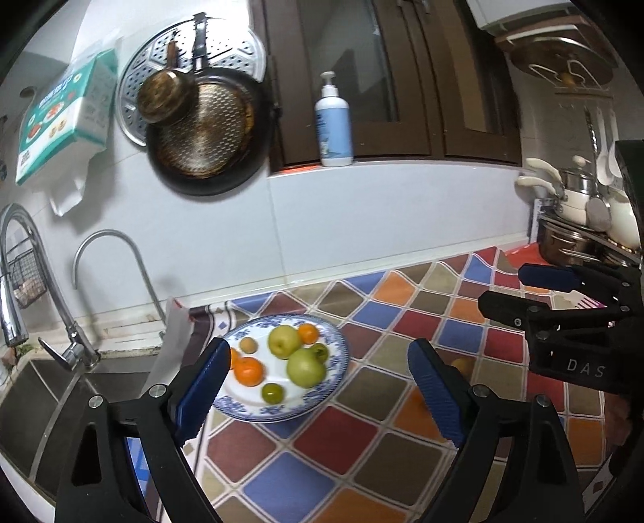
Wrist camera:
In this image, the depth of the spot at (284, 412) is roughly 248 mm.
The depth of the spot at (455, 183) is 460 mm.
Looking at the spot at (332, 209) and the spot at (346, 362), what sits nearer the lens is the spot at (346, 362).
The camera's distance to the spot at (164, 248) comes out to 402 mm.
The depth of the spot at (137, 194) is 350 mm.
In camera coordinates, the spot at (312, 406) has a depth of 252 mm.
